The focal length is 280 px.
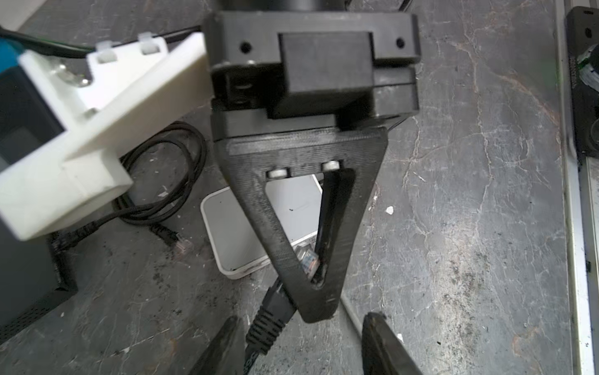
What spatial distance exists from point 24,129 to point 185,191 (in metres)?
0.178

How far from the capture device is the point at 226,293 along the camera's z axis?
0.247 m

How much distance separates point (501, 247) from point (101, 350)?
348mm

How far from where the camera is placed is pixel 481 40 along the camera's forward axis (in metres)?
0.333

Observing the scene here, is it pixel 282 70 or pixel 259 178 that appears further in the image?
pixel 259 178

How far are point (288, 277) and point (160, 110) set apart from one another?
0.077 meters

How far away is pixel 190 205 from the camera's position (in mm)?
279

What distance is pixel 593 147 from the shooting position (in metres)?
0.262

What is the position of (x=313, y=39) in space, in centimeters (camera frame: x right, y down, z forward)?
(0.4, -3.9, 7.6)

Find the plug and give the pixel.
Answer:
[308,260]

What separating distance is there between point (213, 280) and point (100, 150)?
0.177 meters

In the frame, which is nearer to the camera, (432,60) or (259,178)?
(259,178)

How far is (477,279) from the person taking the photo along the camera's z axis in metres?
0.237

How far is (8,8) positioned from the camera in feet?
1.318

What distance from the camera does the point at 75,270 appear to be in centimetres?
26.2

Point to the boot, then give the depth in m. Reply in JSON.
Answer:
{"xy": [271, 321], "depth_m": 0.122}

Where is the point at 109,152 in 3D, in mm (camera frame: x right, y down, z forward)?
(-70, -12, 103)

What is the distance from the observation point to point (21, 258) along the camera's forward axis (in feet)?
0.797

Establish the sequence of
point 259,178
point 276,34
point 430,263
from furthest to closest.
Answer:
point 430,263
point 259,178
point 276,34
